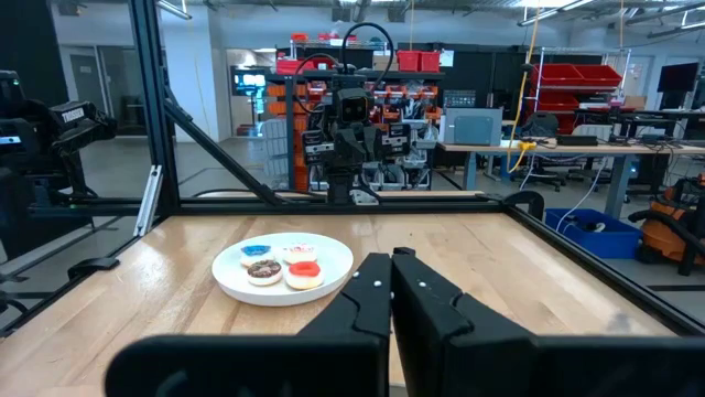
Prompt: Range to the point at x=573, y=289 in metres?
Response: 0.48 m.

Prompt: what depth is the point at x=25, y=250 at
Report lengths in metres.
Response: 2.08 m.

Prompt: Order the point at x=102, y=38 and the point at x=618, y=176 by distance to the camera: which is closest?
Response: The point at x=618, y=176.

Prompt: Between the point at x=405, y=201 and the point at x=234, y=302, which is at greater depth?
Response: The point at x=405, y=201.

Prompt: Need depth of the point at x=561, y=167 from the camera. Report lengths in metres.
Response: 4.43 m.

